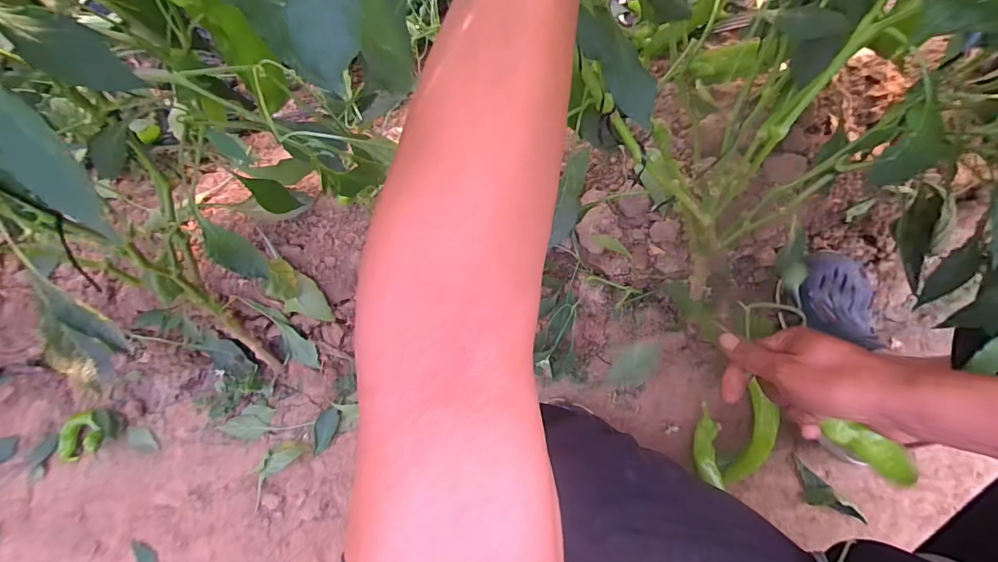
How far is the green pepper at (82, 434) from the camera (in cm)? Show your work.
Edges: (76, 413), (76, 461)
Real size ≈ 8.2 cm
Size in the image = 461 - 413 = 48 px
Focal length ≈ 430 px
Depth = focal length × real size / size in the image = 430 × 8.2 / 48 = 73.5 cm
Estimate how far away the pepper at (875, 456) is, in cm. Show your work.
Edges: (825, 419), (917, 481)
Real size ≈ 9.6 cm
Size in the image = √((917 - 825)² + (481 - 419)²) = 111 px
Depth = focal length × real size / size in the image = 430 × 9.6 / 111 = 37.2 cm
